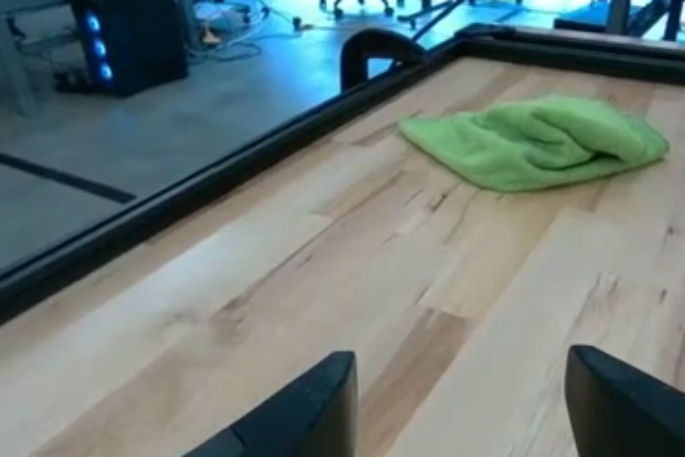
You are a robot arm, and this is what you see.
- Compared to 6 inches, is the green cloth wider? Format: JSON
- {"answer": false}
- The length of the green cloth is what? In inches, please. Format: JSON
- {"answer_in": 6.7}
